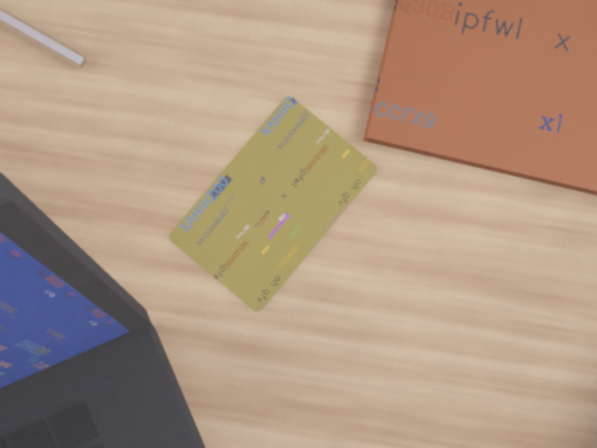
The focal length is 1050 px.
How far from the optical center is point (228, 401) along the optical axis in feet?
1.528

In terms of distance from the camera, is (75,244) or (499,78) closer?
(75,244)

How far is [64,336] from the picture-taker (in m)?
0.406

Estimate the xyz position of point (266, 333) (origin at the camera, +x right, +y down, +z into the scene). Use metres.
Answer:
(-0.014, 0.049, 0.470)

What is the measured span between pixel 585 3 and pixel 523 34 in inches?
1.25

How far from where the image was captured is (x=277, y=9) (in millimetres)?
487

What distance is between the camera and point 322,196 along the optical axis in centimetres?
47.7

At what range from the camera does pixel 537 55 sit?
478 millimetres

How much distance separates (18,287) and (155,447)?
0.152 meters

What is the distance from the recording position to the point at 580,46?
1.571 ft

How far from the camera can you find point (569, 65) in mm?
478

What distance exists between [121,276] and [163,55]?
103 millimetres

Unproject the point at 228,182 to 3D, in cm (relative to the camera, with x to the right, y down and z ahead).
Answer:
(-3.2, -1.9, 47.6)

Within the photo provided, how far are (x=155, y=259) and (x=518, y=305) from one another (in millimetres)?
164

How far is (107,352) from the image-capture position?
455mm

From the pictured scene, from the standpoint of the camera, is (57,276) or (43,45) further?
(43,45)

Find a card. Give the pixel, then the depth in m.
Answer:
[273, 204], 0.476 m
